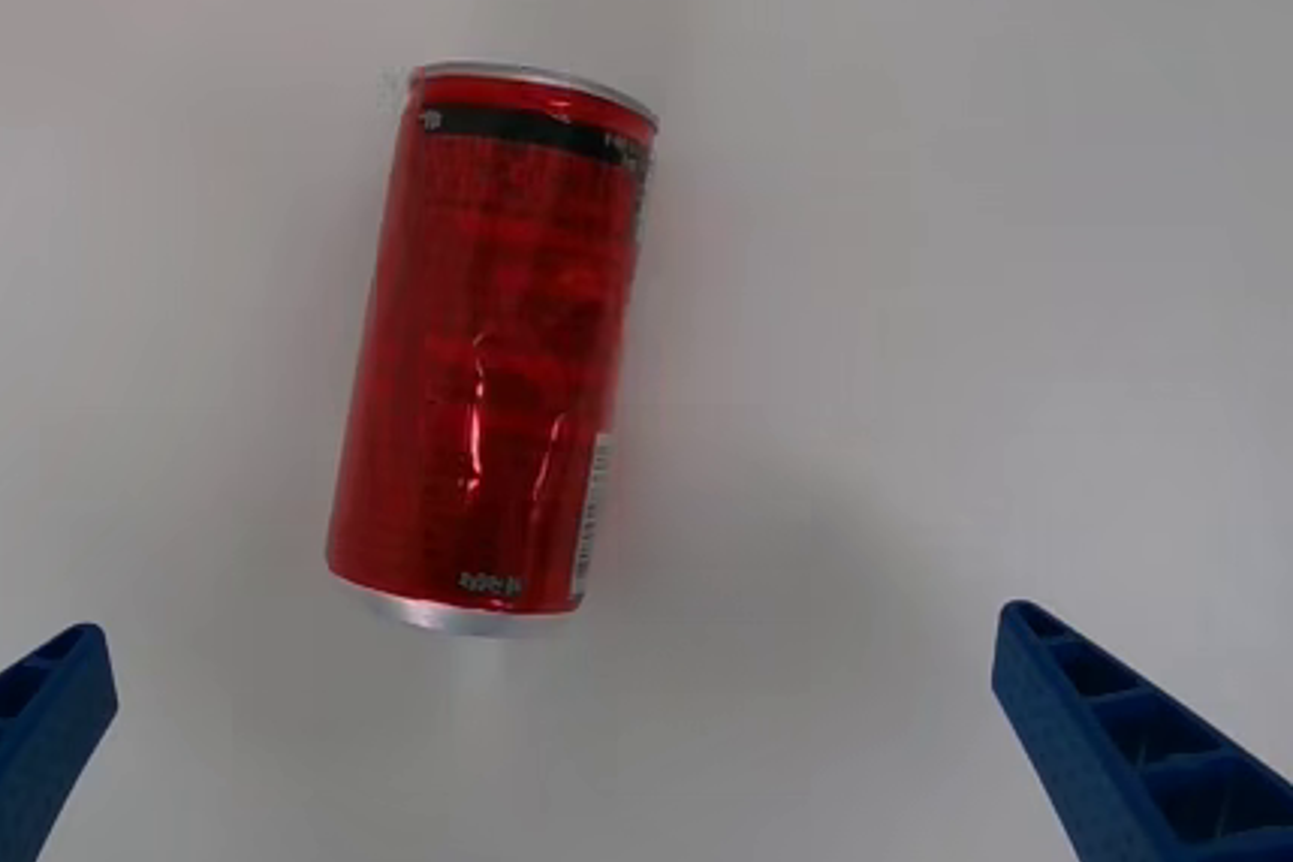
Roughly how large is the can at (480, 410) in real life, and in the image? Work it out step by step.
Physical size ≈ 10.4 cm
Opposite edges: (445, 626), (537, 76)
Apparent size = sqrt((537 - 445)^2 + (626 - 76)^2) = 558 px
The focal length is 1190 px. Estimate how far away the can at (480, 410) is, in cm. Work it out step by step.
Depth = focal length * physical size / apparent size = 1190 * 10.4 / 558 = 22.2 cm
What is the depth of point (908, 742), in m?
0.23
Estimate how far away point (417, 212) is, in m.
0.23
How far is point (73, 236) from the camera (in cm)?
30.3
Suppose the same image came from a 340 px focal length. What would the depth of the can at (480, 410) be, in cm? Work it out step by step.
Depth = focal length * physical size / apparent size = 340 * 10.4 / 558 = 6.3 cm
